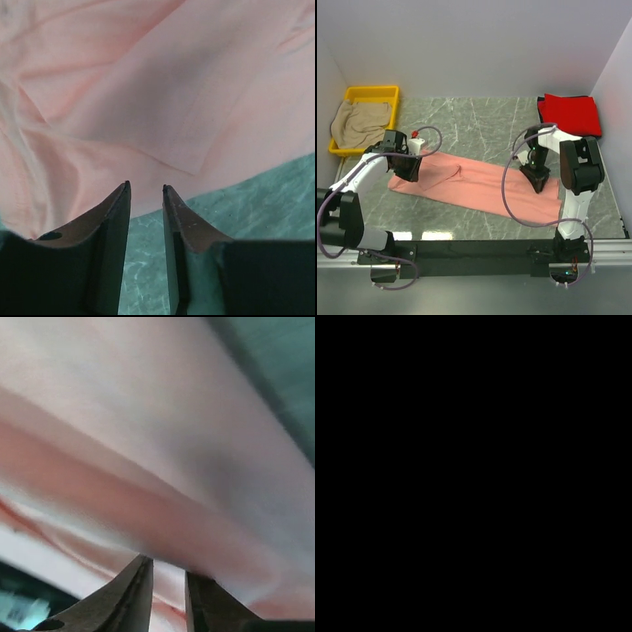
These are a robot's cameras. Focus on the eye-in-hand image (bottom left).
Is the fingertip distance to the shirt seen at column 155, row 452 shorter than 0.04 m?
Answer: No.
